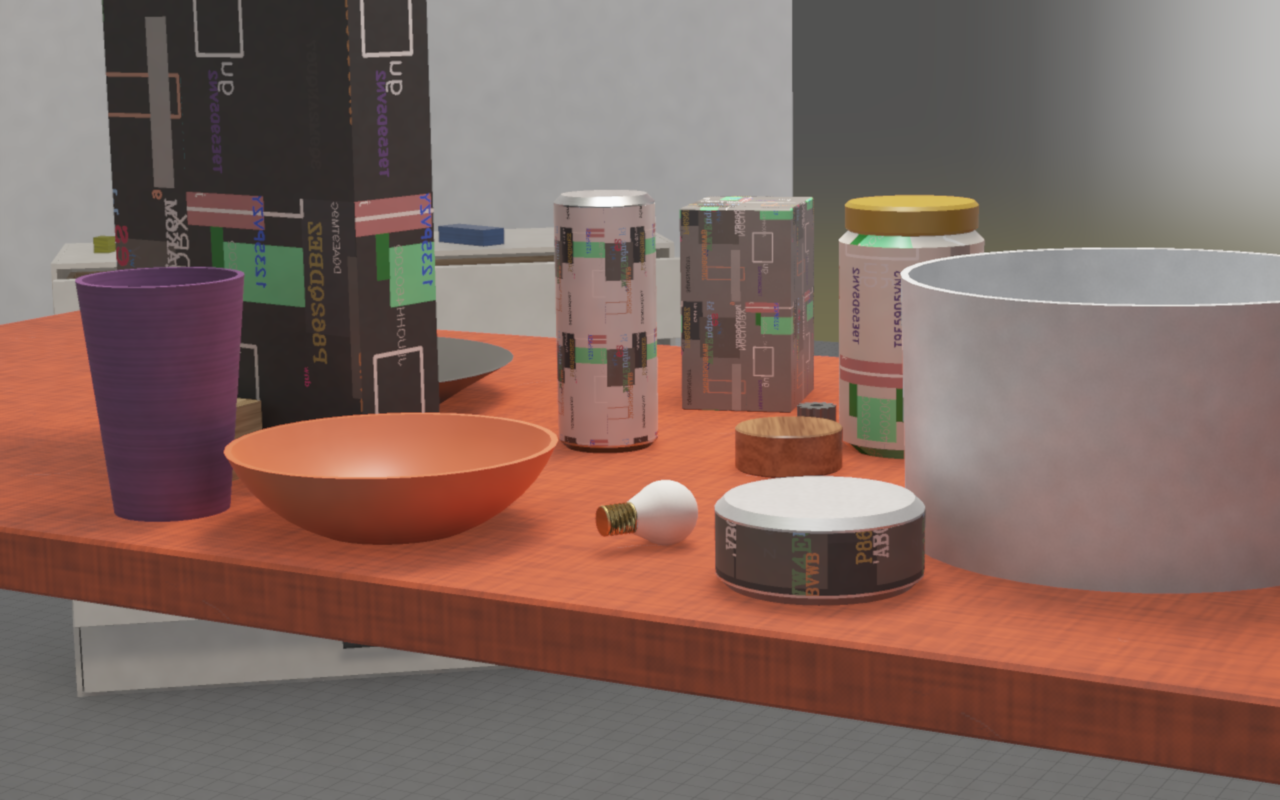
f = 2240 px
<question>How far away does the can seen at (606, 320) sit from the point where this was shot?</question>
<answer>The can seen at (606, 320) sits 1.158 metres from the camera.</answer>
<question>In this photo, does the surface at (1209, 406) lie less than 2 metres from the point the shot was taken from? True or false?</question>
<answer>true</answer>
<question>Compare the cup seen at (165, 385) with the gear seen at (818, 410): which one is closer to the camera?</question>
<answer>Between the gear seen at (818, 410) and the cup seen at (165, 385), the nearer to the camera turns out to be the cup.</answer>
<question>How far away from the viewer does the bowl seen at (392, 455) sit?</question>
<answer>The bowl seen at (392, 455) sits 1.075 metres from the camera.</answer>
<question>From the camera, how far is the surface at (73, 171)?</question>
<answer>The z-distance from the camera to the surface at (73, 171) is 4.130 metres.</answer>
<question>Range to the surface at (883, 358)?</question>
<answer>The scene depth at the surface at (883, 358) is 1.137 metres.</answer>
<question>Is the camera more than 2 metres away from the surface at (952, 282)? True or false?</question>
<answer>false</answer>
